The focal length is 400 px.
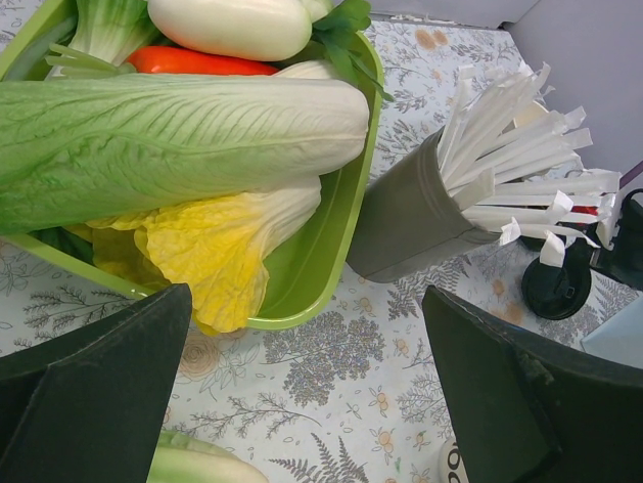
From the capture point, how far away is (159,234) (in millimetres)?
222

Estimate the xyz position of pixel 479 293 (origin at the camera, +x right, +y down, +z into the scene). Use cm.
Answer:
(19.9, 6.5, 50.7)

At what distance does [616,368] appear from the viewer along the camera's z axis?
0.254ft

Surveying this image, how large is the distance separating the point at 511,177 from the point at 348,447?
28.1 centimetres

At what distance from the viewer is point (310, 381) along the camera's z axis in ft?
1.207

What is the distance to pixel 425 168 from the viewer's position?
1.040ft

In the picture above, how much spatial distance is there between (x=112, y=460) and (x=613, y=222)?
473mm

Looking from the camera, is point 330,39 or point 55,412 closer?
point 55,412

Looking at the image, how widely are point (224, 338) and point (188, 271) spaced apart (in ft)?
0.478

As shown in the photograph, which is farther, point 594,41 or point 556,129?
point 594,41

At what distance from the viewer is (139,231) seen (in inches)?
9.64

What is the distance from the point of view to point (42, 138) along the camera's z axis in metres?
0.190

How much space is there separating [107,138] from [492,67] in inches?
27.22

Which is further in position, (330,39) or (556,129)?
(330,39)

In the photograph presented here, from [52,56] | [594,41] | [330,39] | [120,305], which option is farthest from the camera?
[594,41]

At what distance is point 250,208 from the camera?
0.283 meters

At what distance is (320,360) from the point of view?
37.9 cm

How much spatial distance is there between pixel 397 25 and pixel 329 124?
1.398ft

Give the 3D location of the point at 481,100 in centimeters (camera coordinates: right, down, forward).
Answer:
(12.7, -11.1, 31.9)

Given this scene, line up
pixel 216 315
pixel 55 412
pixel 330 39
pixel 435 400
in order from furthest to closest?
pixel 435 400 → pixel 330 39 → pixel 216 315 → pixel 55 412

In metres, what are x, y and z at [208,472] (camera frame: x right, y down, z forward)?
(-0.070, 0.142, 0.241)

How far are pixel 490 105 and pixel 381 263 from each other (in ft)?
0.550

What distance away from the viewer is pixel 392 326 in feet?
1.408
